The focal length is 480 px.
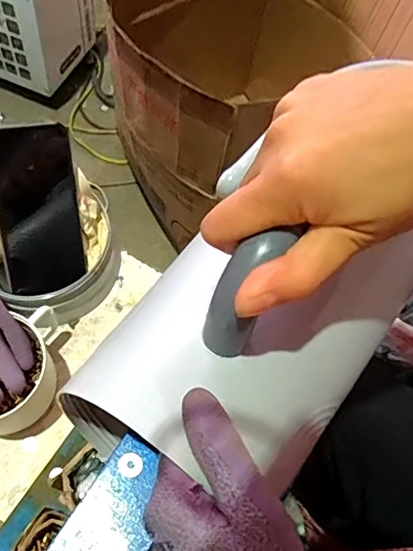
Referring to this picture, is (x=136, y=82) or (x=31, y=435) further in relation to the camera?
(x=136, y=82)

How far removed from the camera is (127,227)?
139.4cm

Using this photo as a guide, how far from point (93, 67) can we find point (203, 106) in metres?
1.018

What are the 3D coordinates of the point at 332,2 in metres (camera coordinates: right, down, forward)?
(0.274, -0.623, 1.304)

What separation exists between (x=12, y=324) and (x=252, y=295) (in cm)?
29.8

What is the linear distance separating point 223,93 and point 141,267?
118.1 cm

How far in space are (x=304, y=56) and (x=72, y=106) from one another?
0.712 meters

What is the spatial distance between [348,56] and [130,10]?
58.4cm

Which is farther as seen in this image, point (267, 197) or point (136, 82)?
point (136, 82)

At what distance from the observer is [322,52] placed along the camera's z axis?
142.1cm

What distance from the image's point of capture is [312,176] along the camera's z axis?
0.701 ft

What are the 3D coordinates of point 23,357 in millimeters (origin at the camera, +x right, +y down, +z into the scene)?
(-175, 79, 430)

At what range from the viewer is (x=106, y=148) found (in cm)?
154.7

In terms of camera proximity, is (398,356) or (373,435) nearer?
(373,435)

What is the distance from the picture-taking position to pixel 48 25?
153.7 cm

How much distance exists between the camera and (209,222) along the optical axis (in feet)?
0.772

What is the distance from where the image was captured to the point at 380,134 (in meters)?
0.219

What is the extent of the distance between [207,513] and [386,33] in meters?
1.303

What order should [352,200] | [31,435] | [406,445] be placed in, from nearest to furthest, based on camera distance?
1. [352,200]
2. [31,435]
3. [406,445]

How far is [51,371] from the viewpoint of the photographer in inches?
18.62

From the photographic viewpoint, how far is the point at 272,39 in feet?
4.799

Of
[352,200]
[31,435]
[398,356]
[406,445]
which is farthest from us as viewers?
[398,356]

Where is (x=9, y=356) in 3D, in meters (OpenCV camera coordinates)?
(-0.184, 0.076, 0.421)
